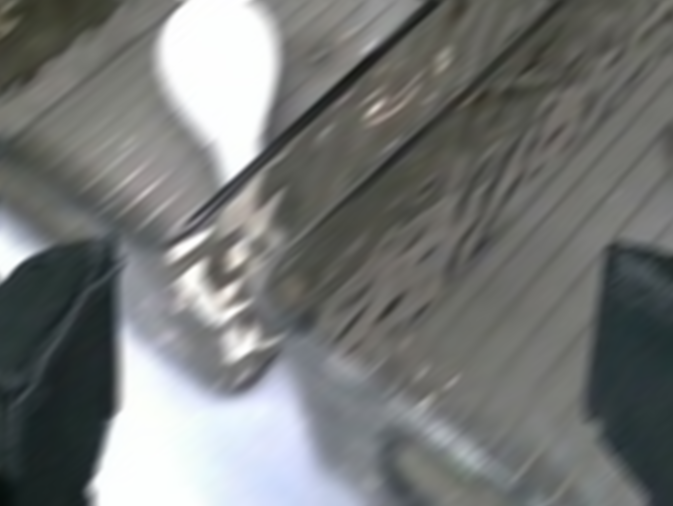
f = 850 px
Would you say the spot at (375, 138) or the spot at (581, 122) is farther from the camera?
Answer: The spot at (581, 122).
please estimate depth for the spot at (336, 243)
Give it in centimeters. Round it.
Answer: 19 cm.
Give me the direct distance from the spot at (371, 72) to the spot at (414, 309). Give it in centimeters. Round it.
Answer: 7 cm.
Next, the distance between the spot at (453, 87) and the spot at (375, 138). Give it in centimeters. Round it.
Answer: 4 cm.
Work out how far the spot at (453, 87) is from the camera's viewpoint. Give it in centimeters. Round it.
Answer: 25 cm.
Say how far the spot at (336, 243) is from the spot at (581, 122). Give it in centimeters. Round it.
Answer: 12 cm.
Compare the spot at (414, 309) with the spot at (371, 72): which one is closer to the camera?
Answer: The spot at (371, 72).
